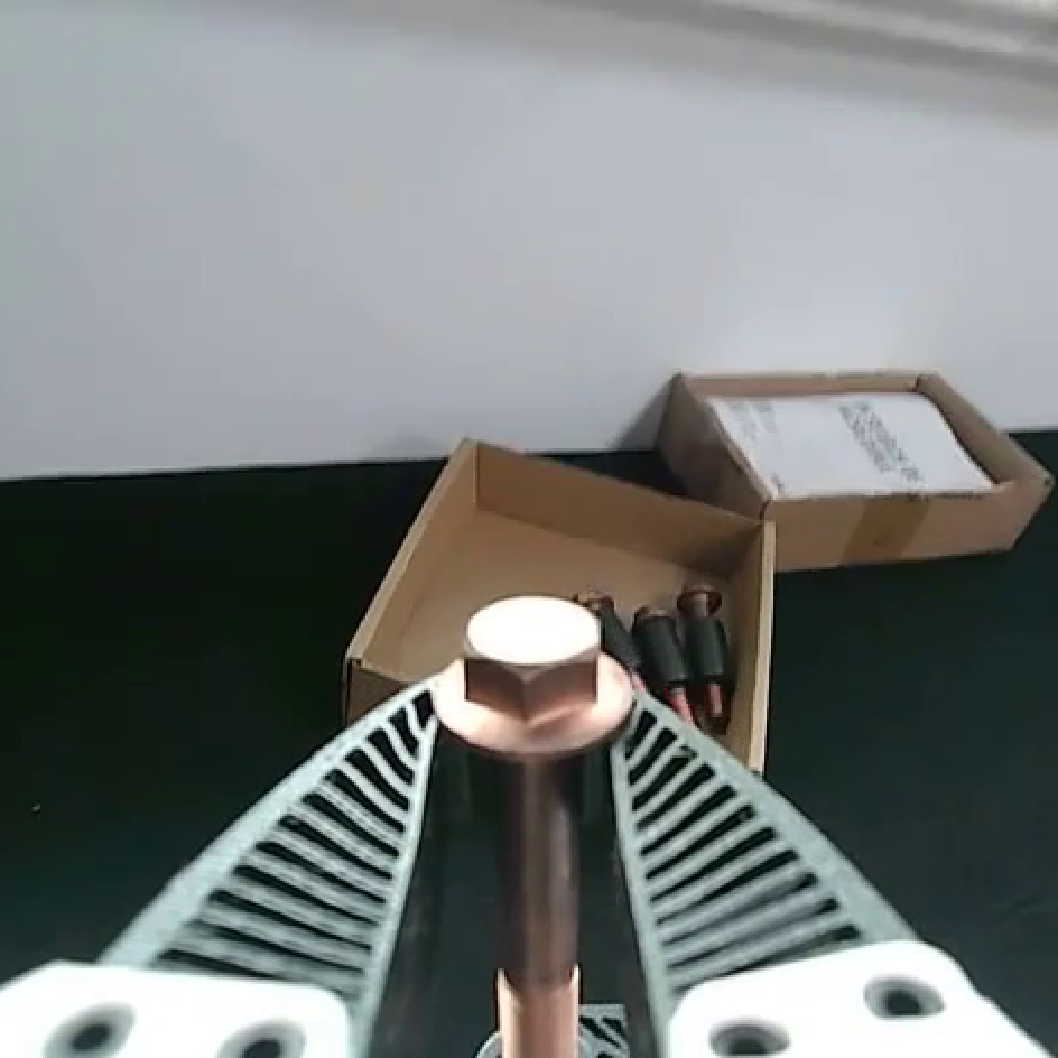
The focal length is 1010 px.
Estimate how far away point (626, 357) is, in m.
0.54
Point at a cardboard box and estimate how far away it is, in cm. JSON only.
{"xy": [823, 532], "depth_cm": 51.7}
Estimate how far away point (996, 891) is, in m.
0.40
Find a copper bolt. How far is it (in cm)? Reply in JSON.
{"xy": [534, 695], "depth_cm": 11.5}
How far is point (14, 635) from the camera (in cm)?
37.9
